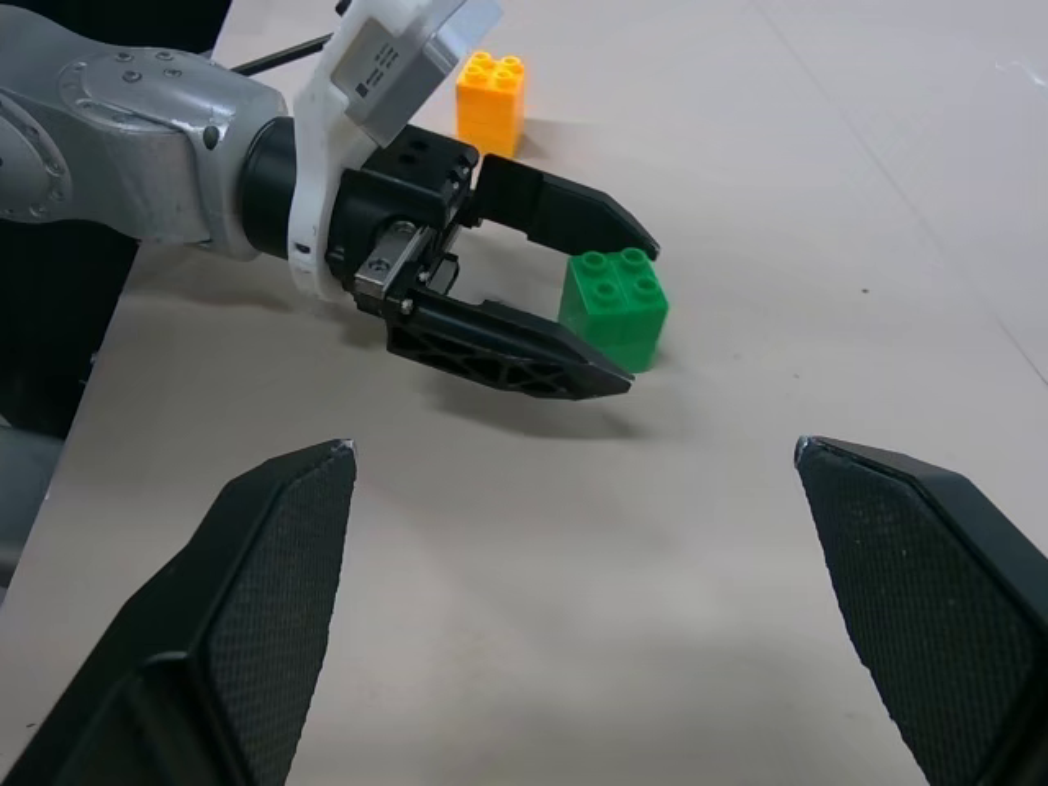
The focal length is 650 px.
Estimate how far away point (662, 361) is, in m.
0.26
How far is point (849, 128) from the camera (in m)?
0.39
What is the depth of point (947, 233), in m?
0.33
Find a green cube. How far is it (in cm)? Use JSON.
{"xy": [613, 305], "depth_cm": 22.4}
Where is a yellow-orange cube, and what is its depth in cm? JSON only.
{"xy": [490, 100], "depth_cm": 31.0}
